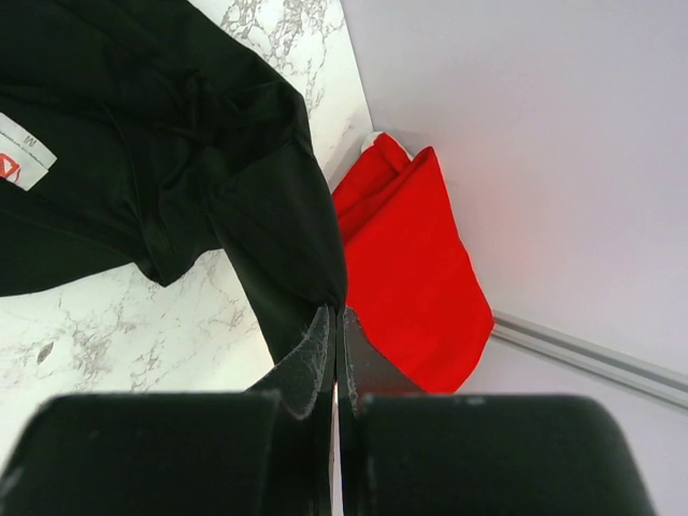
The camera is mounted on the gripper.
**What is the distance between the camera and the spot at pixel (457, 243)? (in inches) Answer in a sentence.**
From the viewpoint of this photo, the spot at pixel (457, 243) is 17.6 in away.

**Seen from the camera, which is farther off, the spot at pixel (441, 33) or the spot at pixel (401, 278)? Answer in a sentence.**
Depth comparison of the spot at pixel (441, 33) and the spot at pixel (401, 278): the farther is the spot at pixel (401, 278).

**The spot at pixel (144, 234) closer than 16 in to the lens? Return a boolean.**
True

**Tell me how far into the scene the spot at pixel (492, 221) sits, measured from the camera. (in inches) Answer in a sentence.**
The spot at pixel (492, 221) sits 17.4 in from the camera.

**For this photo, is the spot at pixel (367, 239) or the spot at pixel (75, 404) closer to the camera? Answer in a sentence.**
For the spot at pixel (367, 239) versus the spot at pixel (75, 404), closer to the camera is the spot at pixel (75, 404).

